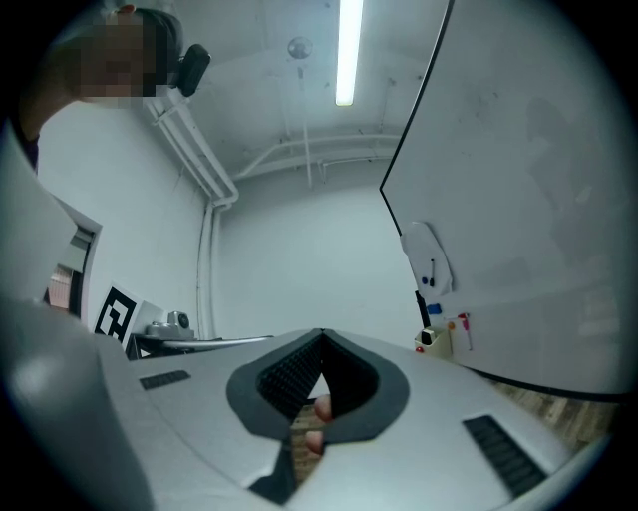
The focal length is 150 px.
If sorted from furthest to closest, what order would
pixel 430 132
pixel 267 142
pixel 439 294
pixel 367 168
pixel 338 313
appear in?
1. pixel 367 168
2. pixel 267 142
3. pixel 338 313
4. pixel 439 294
5. pixel 430 132

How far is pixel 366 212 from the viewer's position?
217.2cm

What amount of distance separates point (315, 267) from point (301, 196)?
118.1cm

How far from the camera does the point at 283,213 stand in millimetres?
2172

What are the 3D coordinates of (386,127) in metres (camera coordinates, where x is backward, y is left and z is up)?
(-2.006, -1.118, 2.160)

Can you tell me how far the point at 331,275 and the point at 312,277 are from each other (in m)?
0.236

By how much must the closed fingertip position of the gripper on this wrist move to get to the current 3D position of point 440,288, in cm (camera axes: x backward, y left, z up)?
(-35.9, -44.8, -7.7)

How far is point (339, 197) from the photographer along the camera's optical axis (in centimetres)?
227.4

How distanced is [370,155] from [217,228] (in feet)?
8.867

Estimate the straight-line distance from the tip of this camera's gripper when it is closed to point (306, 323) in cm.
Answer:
174.1

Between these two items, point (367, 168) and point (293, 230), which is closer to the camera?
point (293, 230)

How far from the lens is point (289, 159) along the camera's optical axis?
2.129 metres

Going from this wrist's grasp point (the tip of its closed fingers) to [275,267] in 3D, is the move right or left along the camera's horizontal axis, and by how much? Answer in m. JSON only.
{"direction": "left", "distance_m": 0.573}

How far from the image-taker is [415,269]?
1.988 feet

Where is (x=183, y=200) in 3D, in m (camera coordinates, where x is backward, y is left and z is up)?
(-1.315, 1.560, 0.613)

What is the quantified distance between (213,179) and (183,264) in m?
1.089

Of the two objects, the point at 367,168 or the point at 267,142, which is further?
the point at 367,168

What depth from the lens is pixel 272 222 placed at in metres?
2.121

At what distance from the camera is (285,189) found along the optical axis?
2.337m

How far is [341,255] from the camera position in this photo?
1.943 meters

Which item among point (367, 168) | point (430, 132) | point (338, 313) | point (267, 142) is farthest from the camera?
point (367, 168)

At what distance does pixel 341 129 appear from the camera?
78.83 inches

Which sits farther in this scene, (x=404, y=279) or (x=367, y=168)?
(x=367, y=168)

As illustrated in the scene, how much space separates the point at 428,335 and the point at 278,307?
160.3 cm

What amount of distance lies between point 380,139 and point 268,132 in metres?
1.814

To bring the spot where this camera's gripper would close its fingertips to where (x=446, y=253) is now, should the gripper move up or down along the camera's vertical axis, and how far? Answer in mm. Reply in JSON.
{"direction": "up", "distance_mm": 56}

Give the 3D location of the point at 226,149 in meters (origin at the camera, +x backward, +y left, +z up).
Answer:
(-1.844, 1.461, 1.628)
